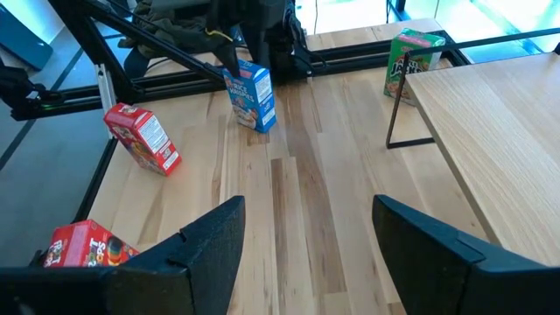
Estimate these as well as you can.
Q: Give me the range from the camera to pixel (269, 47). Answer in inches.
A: The camera is 23.3 in from pixel (269, 47).
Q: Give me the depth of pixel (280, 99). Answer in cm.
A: Around 60.6 cm.
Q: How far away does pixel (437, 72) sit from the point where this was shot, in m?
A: The depth is 0.374 m.
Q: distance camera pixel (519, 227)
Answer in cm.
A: Roughly 23.7 cm from the viewpoint.
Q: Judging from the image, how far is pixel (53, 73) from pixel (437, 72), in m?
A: 3.419 m or so.
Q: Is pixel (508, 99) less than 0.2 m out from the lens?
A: No
